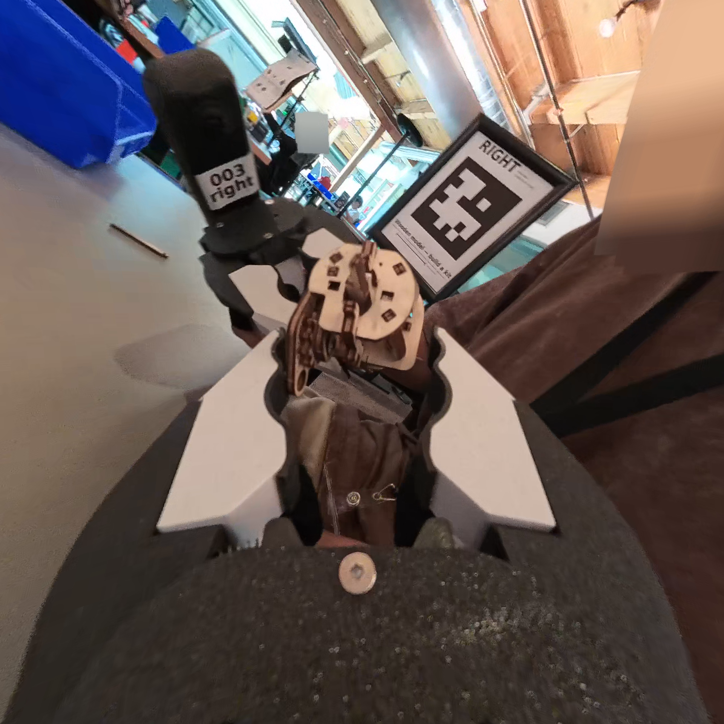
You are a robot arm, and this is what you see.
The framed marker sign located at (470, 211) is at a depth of 0.59 m.
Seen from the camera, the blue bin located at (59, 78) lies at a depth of 0.28 m.
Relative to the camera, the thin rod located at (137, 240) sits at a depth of 0.31 m.
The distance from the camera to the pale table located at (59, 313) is 0.19 m.
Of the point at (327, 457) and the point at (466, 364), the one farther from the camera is the point at (327, 457).
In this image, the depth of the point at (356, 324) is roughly 0.11 m.
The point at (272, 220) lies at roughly 0.21 m from the camera.
